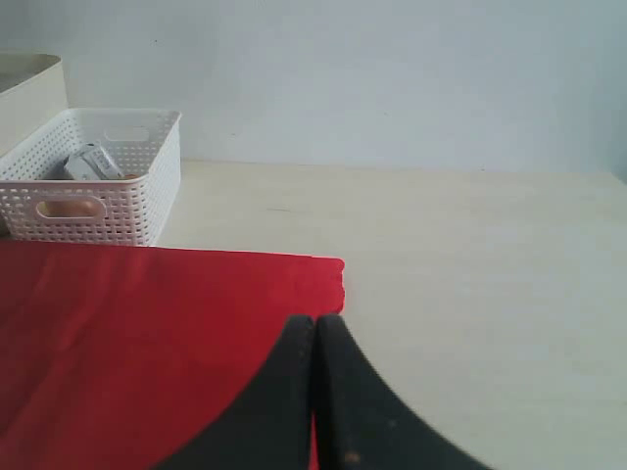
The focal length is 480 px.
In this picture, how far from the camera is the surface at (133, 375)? 34.5 centimeters.
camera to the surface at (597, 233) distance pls 55.2 centimeters.
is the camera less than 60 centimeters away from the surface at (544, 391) Yes.
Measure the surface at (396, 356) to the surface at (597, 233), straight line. 32.1 centimeters.
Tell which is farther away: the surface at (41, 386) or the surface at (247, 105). The surface at (247, 105).
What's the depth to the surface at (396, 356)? 38.3 centimeters.
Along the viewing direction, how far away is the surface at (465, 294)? 45.3 centimeters.
